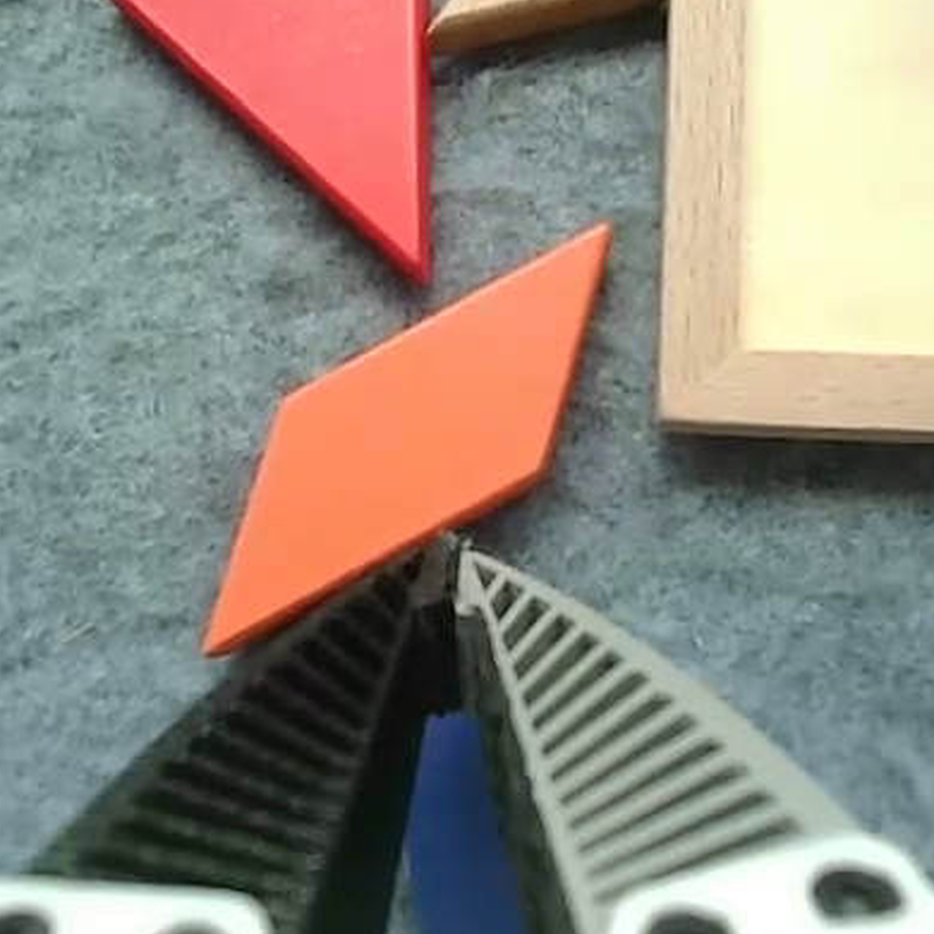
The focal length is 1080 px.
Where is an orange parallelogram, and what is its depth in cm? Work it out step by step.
Position in the image: (413, 437)
Endpoints: (361, 355), (455, 525)
Size in the image = √((455 - 361)² + (525 - 355)²) = 194 px
Actual size ≈ 2.6 cm
Depth = focal length × actual size / size in the image = 1080 × 2.6 / 194 = 14.5 cm
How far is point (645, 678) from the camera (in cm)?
9.8
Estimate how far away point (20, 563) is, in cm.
14.8
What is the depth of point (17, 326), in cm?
15.5
